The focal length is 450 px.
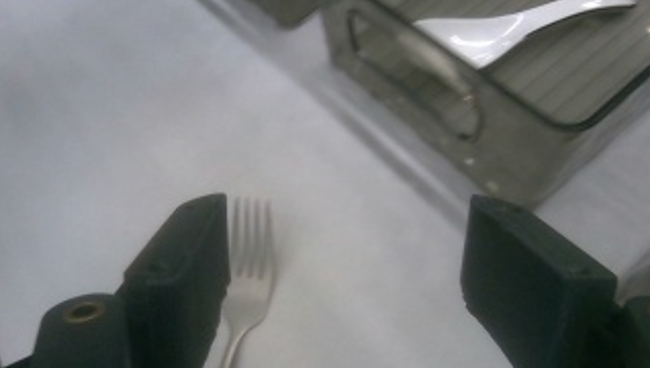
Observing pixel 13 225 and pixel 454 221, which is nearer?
pixel 454 221

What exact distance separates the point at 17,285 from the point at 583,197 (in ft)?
0.99

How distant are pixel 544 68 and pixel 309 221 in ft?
0.51

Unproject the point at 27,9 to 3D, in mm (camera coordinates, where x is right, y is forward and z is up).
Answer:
(-242, 352, 142)

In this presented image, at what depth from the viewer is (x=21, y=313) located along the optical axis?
0.23 metres

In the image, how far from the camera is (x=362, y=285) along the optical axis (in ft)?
0.70

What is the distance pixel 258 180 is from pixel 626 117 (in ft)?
0.58

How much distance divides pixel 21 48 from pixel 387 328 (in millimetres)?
336

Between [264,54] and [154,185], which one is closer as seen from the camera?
[154,185]

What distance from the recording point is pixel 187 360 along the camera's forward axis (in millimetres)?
69

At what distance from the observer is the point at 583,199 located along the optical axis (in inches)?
8.51

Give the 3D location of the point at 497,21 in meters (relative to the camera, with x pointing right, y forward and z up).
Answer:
(0.096, 0.253, 0.091)

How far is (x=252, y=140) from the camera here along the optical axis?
0.26 meters

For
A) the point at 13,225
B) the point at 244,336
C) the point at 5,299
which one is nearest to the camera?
the point at 244,336

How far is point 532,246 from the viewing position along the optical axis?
7.7cm

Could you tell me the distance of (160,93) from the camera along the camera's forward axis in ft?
0.95

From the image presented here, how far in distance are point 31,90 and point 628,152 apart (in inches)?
14.59

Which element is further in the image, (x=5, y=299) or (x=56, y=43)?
(x=56, y=43)

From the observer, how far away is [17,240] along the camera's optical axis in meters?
0.25

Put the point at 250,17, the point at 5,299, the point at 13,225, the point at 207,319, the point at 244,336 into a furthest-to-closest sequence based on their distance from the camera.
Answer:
the point at 250,17, the point at 13,225, the point at 5,299, the point at 244,336, the point at 207,319

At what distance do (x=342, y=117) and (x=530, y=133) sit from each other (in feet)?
0.39

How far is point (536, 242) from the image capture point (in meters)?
0.08

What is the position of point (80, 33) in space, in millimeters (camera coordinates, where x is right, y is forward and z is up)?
(-184, 328, 113)
